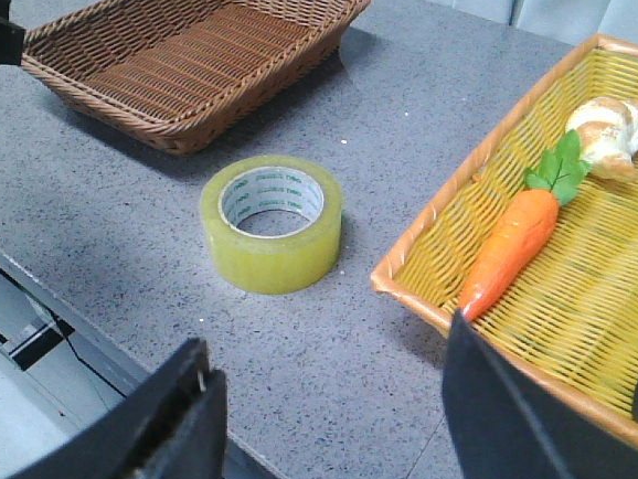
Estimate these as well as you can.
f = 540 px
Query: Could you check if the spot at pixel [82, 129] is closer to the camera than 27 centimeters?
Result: no
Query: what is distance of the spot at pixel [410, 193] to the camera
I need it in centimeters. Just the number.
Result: 49.5
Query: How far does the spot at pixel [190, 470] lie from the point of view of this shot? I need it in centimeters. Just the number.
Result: 9.4
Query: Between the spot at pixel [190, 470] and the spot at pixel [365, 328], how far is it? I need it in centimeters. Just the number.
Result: 30.8
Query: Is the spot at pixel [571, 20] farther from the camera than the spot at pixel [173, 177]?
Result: yes
